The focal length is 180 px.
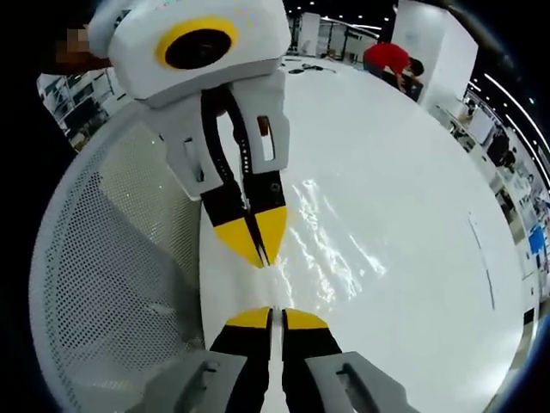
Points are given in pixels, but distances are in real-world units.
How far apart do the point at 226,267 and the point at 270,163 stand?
12.9cm

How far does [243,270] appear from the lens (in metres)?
0.19

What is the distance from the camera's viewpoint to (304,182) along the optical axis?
25.7 centimetres

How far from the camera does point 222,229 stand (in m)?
0.12

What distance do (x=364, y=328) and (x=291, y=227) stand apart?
0.15m

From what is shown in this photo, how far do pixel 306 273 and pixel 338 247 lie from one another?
0.05m

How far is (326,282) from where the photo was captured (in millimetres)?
186

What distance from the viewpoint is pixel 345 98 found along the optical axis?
0.48 m

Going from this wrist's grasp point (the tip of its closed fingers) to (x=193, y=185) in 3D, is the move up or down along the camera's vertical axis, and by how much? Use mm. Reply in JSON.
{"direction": "up", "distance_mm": 78}

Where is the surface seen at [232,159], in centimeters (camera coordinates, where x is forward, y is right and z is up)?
(27.6, -7.0, 10.0)

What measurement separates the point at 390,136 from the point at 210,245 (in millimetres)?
489

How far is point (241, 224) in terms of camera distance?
0.12 m

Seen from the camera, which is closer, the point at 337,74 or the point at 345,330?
the point at 345,330

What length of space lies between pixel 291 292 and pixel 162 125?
0.596ft

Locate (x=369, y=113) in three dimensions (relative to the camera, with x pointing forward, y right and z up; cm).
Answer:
(43.6, 29.0, 33.6)

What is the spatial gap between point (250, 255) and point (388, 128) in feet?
1.70

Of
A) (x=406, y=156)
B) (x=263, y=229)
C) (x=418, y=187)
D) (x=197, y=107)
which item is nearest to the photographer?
(x=197, y=107)

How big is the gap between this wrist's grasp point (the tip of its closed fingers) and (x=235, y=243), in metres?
0.06

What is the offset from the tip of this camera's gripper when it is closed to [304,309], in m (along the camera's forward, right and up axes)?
(0.043, 0.018, -0.036)

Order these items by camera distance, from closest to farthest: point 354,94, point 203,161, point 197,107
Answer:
point 197,107
point 203,161
point 354,94

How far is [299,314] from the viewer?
0.10 m

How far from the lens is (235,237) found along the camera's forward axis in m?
0.13

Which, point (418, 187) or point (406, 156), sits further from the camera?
point (406, 156)

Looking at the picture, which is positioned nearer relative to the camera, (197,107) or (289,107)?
(197,107)

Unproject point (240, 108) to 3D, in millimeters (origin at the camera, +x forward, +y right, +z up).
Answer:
(83, -19, 61)

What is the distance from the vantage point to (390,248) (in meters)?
0.21

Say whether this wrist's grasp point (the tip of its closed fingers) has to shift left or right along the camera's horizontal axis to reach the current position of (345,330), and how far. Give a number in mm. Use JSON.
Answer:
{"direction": "right", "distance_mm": 64}
